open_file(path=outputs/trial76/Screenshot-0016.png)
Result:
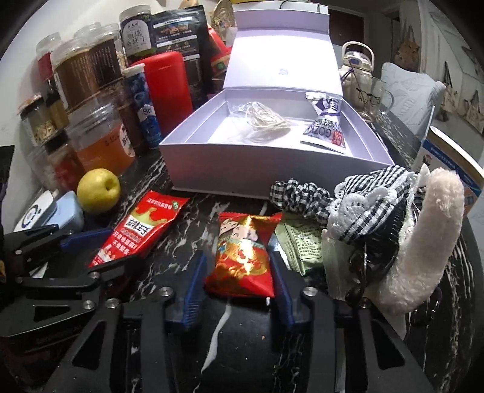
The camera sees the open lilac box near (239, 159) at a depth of 15.4 centimeters.
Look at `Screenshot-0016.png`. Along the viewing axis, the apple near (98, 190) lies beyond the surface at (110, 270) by 5.4 centimeters.
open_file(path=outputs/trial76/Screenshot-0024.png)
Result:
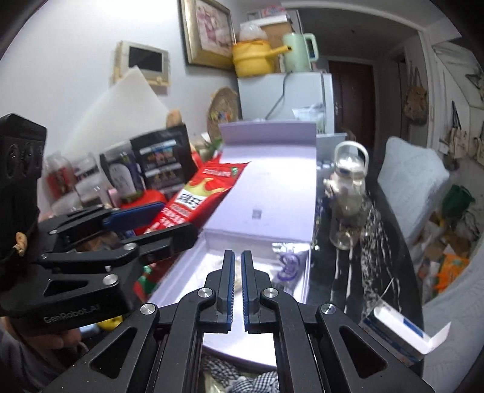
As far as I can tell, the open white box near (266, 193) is 37.1 centimeters from the camera.
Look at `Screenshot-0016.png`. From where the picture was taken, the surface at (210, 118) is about 26.1 centimeters away.
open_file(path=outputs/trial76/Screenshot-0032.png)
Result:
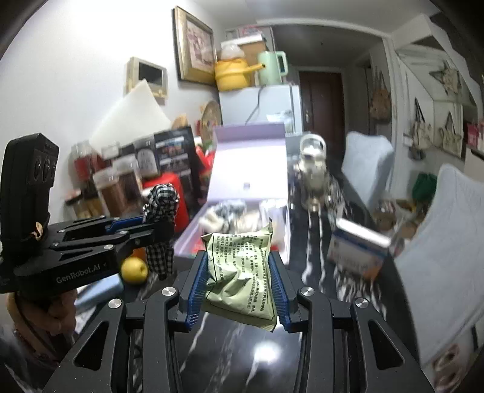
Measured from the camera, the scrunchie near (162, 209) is 15.6 centimeters away.
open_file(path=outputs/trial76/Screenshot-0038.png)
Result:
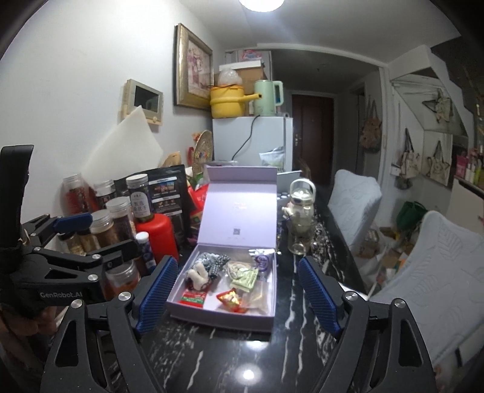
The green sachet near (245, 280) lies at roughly 39.7 centimeters from the camera.
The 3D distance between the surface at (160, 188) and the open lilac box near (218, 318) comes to 38.5 centimeters.
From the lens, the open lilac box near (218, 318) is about 31.5 centimeters away.
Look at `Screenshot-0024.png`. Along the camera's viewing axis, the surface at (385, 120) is 225.7 centimeters out.
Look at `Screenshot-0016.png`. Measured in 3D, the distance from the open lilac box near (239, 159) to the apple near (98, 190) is 15.1 centimeters.
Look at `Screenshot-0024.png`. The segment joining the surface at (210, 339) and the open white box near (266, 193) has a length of 28.8 centimeters.
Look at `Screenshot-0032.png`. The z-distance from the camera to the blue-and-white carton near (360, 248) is 27.6 centimeters.
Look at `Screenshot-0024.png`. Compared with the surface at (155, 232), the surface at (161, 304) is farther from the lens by 15.7 centimeters.
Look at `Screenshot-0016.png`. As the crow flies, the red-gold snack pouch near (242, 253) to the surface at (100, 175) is 17.2 centimeters.
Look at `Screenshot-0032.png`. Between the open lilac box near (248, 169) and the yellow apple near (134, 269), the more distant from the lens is the open lilac box.
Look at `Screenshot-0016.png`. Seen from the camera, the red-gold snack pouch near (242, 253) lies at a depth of 10.8 centimeters.
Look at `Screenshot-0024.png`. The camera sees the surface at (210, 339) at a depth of 23.1 centimeters.
